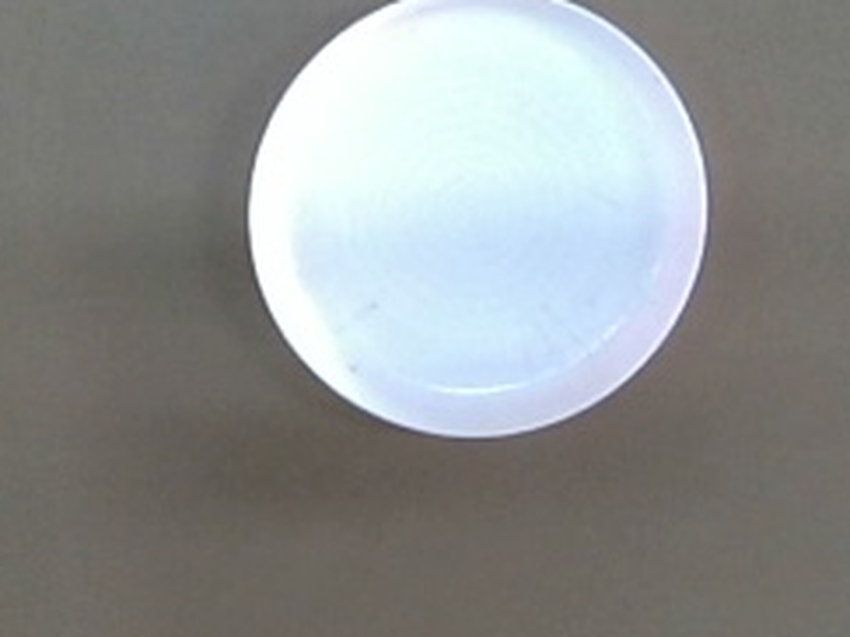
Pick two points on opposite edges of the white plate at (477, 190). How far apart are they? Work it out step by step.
Actual size ≈ 18.4 cm
Edges: (250, 211), (704, 211)
Size in the image = 704 - 250 = 454 px
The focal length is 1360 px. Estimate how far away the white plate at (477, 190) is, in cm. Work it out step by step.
Depth = focal length · actual size / size in the image = 1360 · 18.4 / 454 = 55.1 cm
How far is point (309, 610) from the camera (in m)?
0.599
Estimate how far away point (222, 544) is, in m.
0.593
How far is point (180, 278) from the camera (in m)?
0.571
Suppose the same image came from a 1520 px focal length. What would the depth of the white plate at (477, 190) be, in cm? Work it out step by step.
Depth = focal length · actual size / size in the image = 1520 · 18.4 / 454 = 61.6 cm
